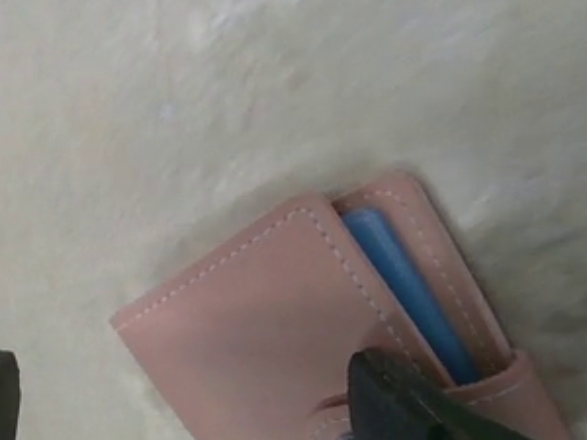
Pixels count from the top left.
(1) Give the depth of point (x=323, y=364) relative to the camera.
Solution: 6.1 inches.
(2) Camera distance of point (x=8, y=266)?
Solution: 8.4 inches.
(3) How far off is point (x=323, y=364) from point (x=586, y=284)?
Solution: 2.0 inches.
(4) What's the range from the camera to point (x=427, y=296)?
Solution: 5.8 inches.
